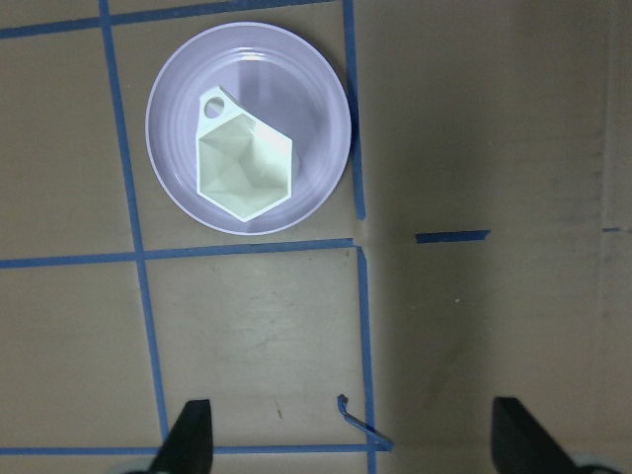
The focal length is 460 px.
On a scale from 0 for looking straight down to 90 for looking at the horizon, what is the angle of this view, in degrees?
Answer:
13
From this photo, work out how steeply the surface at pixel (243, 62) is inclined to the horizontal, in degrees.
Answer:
10
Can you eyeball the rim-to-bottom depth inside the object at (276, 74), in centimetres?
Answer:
2
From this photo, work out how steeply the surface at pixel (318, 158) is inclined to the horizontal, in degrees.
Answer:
18
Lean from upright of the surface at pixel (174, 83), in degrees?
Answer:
57
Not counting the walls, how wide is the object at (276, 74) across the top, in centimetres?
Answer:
19
